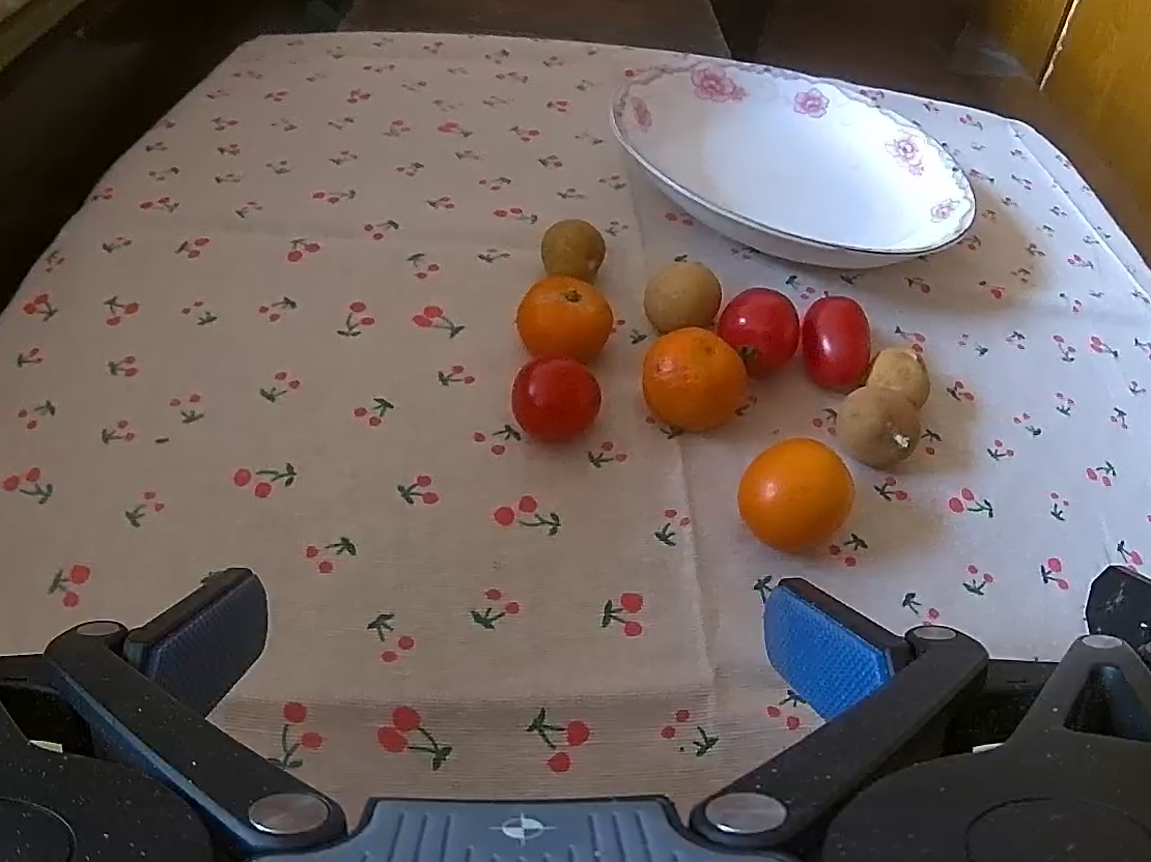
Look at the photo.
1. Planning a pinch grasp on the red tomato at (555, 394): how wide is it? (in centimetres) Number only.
2.8
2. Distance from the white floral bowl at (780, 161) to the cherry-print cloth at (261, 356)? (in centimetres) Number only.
27.8
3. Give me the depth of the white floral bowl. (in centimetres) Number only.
37.8
